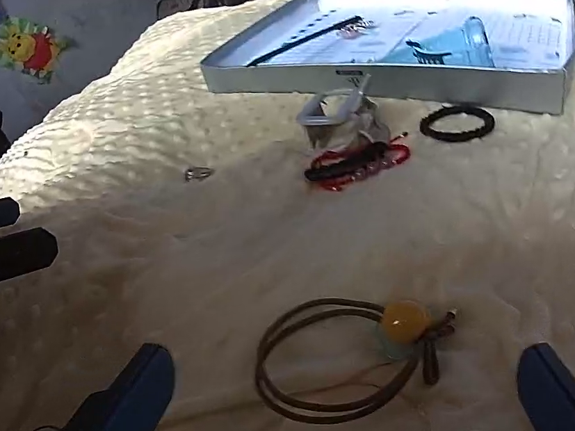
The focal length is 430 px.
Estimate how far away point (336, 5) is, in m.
0.536
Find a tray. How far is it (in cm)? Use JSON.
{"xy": [530, 21], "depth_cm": 39.0}
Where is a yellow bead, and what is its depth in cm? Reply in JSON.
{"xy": [406, 319], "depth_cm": 14.9}
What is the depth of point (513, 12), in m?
0.414
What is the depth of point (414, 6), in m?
0.483
